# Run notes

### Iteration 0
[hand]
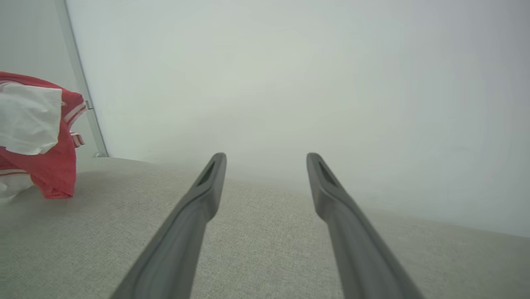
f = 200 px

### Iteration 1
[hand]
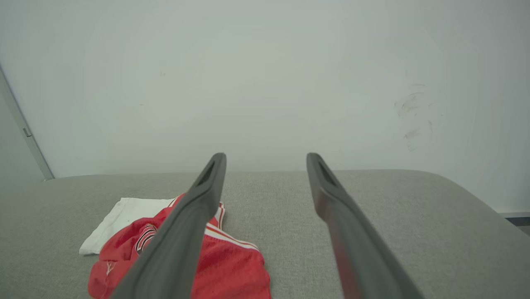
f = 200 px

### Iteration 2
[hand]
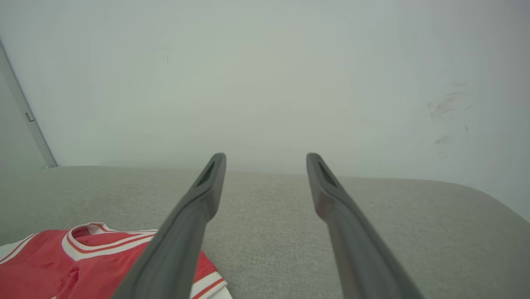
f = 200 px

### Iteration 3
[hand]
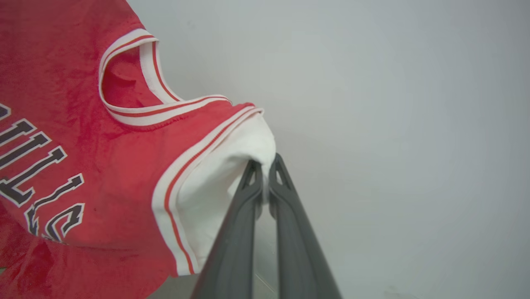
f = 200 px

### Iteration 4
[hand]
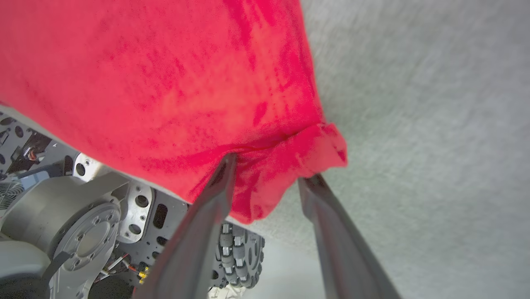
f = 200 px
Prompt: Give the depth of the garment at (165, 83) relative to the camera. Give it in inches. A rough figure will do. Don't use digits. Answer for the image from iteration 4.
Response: Four inches

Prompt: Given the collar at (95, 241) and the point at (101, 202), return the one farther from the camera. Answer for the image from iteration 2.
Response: The point at (101, 202)

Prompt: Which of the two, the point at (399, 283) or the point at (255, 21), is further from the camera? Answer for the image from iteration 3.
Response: The point at (399, 283)

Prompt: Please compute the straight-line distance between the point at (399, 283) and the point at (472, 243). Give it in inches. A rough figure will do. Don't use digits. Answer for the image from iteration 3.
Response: Seven inches

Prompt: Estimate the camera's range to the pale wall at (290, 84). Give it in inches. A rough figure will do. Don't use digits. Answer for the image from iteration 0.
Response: Twenty inches

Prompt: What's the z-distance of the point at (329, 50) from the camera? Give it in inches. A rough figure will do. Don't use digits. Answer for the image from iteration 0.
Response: Eighteen inches

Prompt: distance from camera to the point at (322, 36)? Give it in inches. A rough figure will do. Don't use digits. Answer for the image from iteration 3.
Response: Twelve inches

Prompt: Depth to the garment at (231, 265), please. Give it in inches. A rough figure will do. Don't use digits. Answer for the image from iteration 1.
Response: Nine inches

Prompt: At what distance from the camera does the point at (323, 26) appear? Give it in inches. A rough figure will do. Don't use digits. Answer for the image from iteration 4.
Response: Four inches

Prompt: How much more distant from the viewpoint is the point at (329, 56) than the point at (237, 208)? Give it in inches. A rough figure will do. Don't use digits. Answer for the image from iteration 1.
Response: Eight inches

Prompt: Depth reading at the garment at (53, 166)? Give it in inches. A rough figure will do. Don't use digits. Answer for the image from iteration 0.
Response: Twelve inches

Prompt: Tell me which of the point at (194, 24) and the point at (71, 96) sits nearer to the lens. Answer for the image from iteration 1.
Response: The point at (194, 24)

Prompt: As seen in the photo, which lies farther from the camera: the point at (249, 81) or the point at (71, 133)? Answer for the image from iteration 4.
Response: The point at (71, 133)

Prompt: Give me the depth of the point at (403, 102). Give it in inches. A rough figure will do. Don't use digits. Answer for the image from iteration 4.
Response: Four inches

